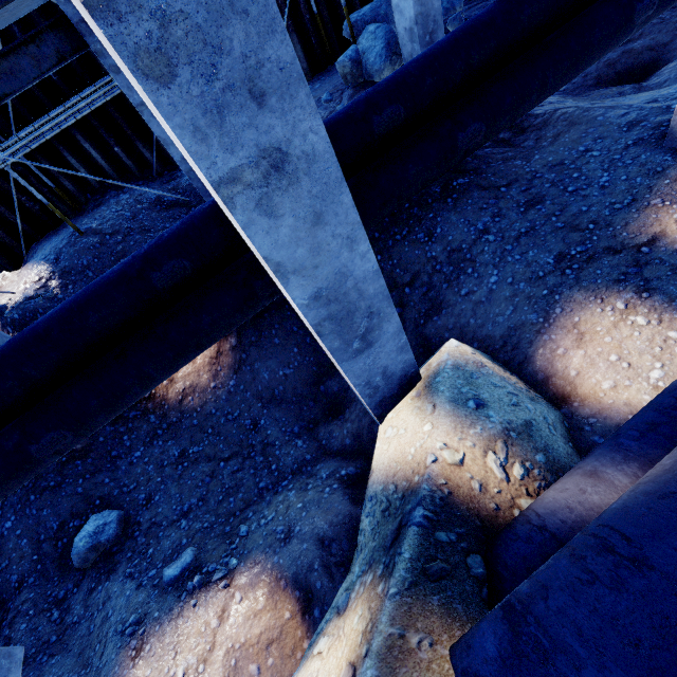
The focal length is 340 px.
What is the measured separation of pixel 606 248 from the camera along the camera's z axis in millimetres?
3947

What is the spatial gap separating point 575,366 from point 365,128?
143 inches

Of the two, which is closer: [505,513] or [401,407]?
[505,513]

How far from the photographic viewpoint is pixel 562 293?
13.0 ft

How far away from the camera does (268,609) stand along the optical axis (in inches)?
135

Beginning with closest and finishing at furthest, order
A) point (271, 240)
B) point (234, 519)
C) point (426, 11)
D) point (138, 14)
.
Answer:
point (138, 14)
point (271, 240)
point (234, 519)
point (426, 11)

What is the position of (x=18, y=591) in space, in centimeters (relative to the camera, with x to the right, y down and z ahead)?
(-453, 359, 479)

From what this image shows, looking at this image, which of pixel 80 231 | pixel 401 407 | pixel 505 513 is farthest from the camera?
pixel 80 231

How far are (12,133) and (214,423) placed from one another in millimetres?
8133

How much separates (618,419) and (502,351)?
1.31m

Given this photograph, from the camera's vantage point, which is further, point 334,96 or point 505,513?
point 334,96

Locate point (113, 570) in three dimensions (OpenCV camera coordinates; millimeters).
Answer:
(-3032, 3132, 4566)

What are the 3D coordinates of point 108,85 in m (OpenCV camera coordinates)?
(-4.55, -5.01, 6.69)

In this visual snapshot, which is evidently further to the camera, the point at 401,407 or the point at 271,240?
the point at 401,407

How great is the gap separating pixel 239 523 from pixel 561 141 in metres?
7.18

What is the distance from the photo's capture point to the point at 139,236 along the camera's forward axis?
25.6 ft

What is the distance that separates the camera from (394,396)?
129 inches

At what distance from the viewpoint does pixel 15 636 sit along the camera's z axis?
14.3 ft

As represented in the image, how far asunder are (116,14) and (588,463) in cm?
330

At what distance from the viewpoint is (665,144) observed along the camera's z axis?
427cm

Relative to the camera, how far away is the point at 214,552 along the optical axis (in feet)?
13.6

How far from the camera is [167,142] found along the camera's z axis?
5.38 metres

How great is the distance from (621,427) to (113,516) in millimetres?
6304
